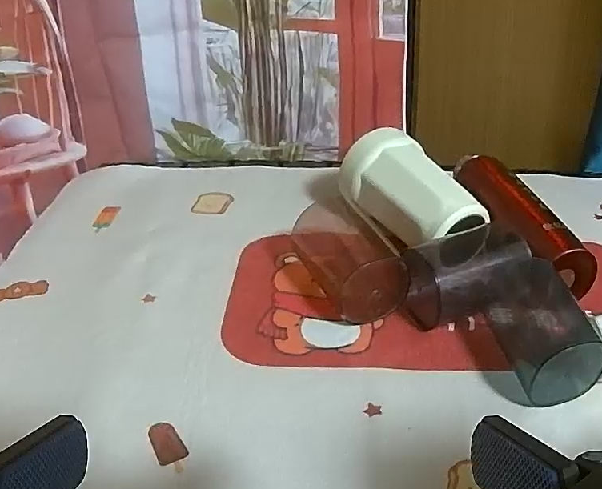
The surface at (551, 354) lies at a distance from the surface at (459, 298) of about 95 millimetres.
The surface at (106, 132) sits 872 millimetres from the camera.
Of the two, the surface at (567, 189) and the surface at (498, 403), the one nearest the camera is the surface at (498, 403).
The distance from the camera to the surface at (519, 485) is 109 millimetres.
Behind the surface at (551, 354), at a greater camera distance, sits the surface at (459, 298), by 77 millimetres.
The depth of the surface at (364, 388) is 416 millimetres.
